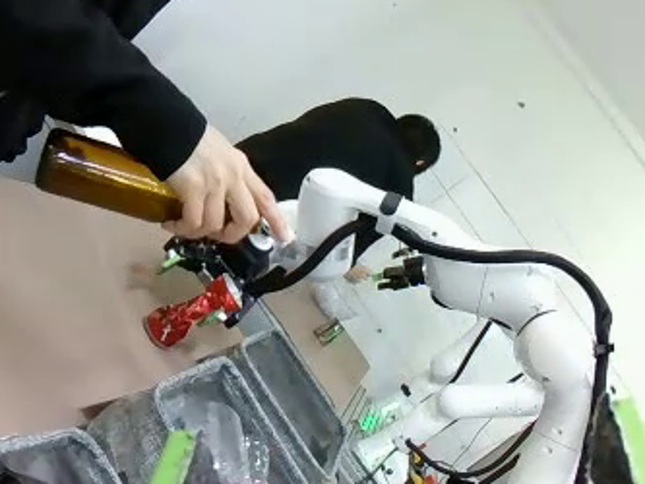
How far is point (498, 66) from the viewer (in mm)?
3465

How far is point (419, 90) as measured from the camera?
3532mm

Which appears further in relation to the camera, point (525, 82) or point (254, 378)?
point (525, 82)

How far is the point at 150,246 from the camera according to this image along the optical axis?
3.701 ft

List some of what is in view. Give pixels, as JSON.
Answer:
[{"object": "brown bottle", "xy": [103, 179]}]

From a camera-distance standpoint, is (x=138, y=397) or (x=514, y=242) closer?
(x=138, y=397)

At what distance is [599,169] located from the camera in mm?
3347

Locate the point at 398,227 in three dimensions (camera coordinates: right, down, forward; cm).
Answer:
(10.8, -2.1, 99.4)

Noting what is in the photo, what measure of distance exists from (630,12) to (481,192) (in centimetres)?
119.9

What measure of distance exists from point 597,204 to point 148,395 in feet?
10.500

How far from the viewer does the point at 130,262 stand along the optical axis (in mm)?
1001

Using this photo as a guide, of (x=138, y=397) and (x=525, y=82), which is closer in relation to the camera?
(x=138, y=397)

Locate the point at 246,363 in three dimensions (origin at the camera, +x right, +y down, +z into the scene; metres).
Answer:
(-0.094, 0.153, 0.873)

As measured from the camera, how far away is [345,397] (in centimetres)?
238.7

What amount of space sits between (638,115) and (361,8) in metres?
1.429

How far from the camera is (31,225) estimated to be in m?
0.772

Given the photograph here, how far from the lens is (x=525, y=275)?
923 mm

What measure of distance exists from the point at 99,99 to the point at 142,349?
1.314 feet
